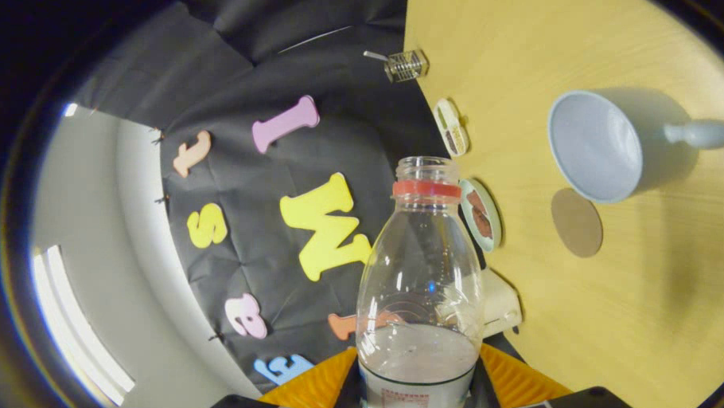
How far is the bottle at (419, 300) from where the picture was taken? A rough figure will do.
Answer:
4 in
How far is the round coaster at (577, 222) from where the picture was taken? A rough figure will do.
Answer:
9 in
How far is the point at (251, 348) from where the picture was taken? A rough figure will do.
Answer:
40 in
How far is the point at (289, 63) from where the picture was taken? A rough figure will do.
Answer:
37 in
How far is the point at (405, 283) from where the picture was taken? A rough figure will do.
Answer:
4 in
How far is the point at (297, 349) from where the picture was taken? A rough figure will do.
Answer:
37 in
